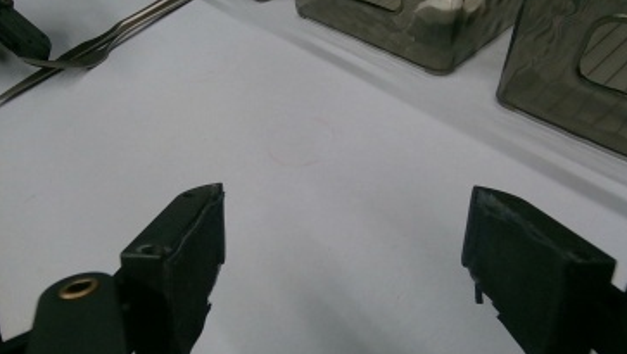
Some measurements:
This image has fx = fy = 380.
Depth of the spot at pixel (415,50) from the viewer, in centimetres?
about 24 centimetres
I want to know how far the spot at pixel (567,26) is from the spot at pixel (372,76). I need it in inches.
about 4 inches
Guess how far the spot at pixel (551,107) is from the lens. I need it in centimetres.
about 19 centimetres
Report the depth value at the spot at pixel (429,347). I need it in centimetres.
about 13 centimetres
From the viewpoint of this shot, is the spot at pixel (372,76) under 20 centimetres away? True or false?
false
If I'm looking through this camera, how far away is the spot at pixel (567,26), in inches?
about 7 inches
